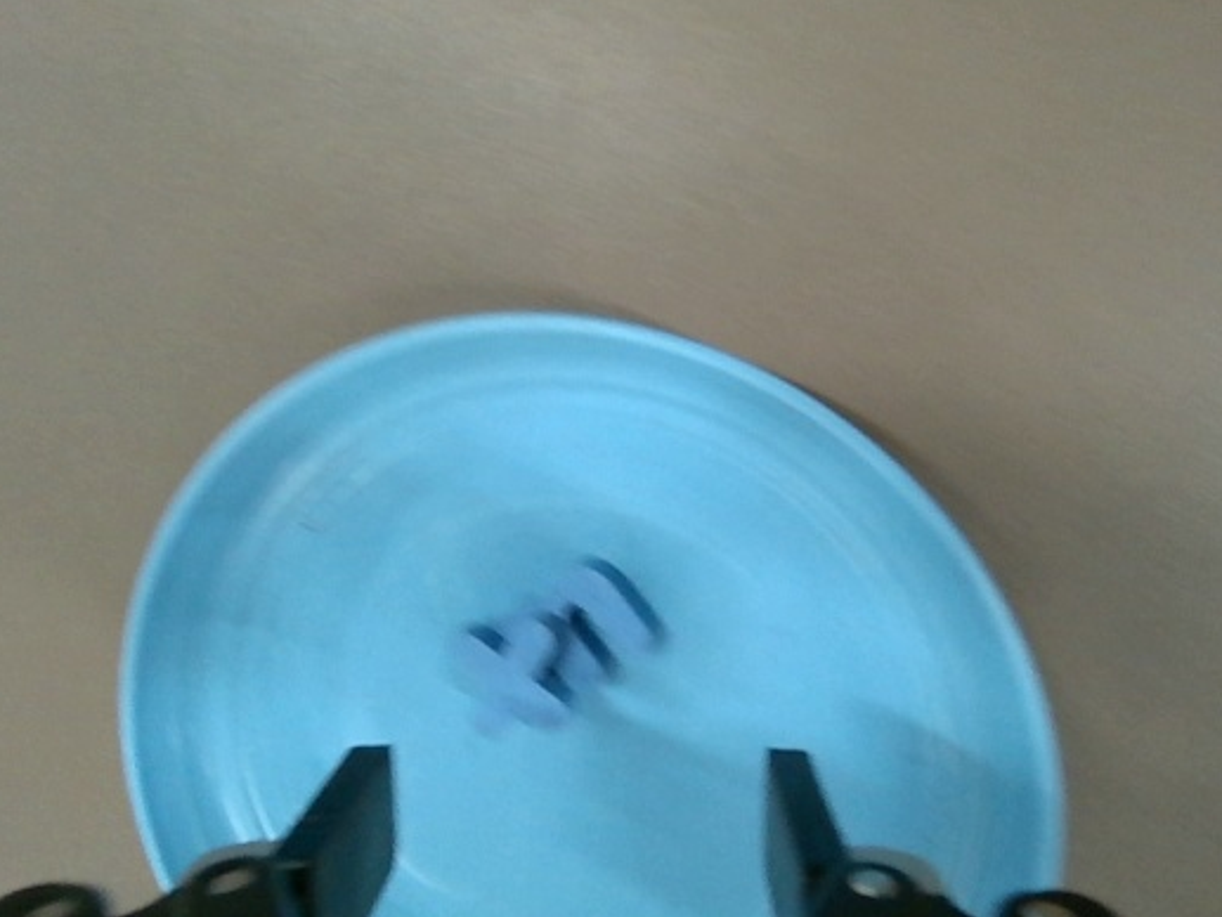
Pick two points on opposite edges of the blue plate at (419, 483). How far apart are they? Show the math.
True size: about 18.7 cm
Edges: (124, 673), (1034, 673)
Apparent size = 1034 - 124 = 910 px
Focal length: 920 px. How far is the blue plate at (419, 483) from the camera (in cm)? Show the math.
Depth = focal length * true size / apparent size = 920 * 18.7 / 910 = 18.9 cm
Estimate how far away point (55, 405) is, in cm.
22.3
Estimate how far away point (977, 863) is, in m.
0.180
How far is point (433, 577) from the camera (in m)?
0.205
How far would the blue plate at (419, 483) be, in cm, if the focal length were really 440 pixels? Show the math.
Depth = focal length * true size / apparent size = 440 * 18.7 / 910 = 9.0 cm
